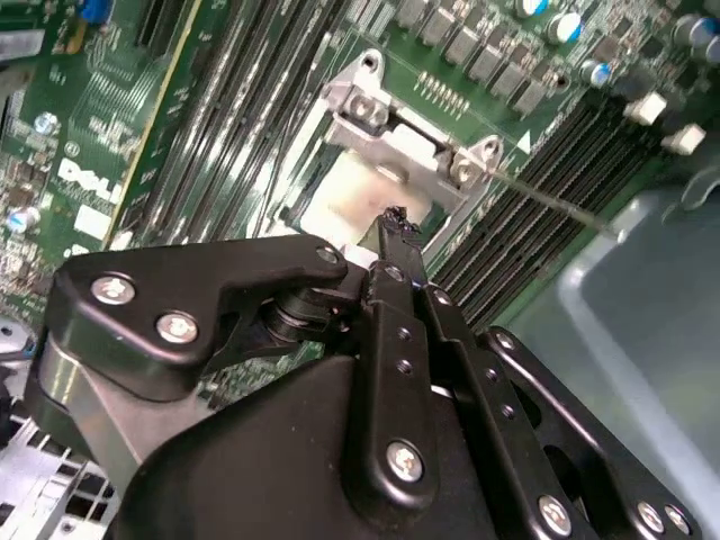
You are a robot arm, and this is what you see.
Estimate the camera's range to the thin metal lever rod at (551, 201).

Roughly 7.1 inches from the viewpoint.

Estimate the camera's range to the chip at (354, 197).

Roughly 6.9 inches from the viewpoint.

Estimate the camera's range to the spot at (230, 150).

Roughly 6.7 inches from the viewpoint.

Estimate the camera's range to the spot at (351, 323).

Roughly 4.6 inches from the viewpoint.

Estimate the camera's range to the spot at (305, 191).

Roughly 7.0 inches from the viewpoint.

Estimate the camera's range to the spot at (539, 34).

Roughly 6.0 inches from the viewpoint.

